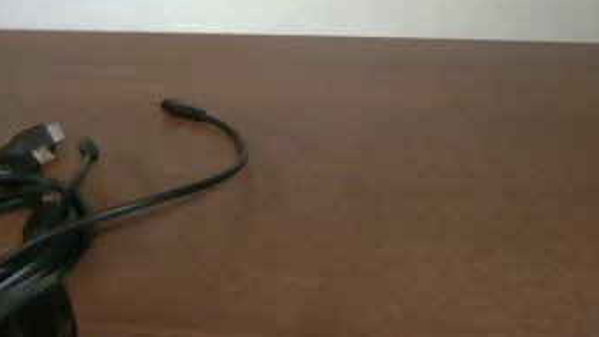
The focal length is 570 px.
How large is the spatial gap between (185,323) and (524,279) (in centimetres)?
18.9

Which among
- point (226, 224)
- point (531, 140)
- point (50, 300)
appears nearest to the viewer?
point (50, 300)

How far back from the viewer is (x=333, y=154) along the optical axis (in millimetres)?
438

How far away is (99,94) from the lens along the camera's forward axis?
20.90 inches

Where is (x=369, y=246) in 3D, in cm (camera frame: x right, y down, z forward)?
(4.3, 4.7, 35.5)

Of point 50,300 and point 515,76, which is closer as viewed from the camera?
point 50,300

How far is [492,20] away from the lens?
587mm

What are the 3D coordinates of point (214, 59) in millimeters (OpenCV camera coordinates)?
(-86, -112, 584)

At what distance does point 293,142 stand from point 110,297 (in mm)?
181

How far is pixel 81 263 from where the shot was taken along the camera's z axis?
35.7 centimetres

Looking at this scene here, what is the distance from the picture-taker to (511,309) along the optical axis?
0.31 m

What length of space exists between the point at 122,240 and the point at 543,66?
0.42 meters

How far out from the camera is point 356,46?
0.60 metres

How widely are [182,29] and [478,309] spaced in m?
0.46

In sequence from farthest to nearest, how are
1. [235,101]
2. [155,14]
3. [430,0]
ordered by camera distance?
[155,14] → [430,0] → [235,101]

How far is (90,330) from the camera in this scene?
12.44 inches

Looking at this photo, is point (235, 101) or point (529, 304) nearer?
point (529, 304)

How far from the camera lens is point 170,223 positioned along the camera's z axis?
382 millimetres

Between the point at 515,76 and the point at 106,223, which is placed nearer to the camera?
the point at 106,223

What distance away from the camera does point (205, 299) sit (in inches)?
12.95

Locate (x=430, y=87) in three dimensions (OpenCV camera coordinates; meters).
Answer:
(0.123, -0.076, 0.521)

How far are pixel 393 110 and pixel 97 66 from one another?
0.30 meters

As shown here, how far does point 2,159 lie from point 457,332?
0.33m
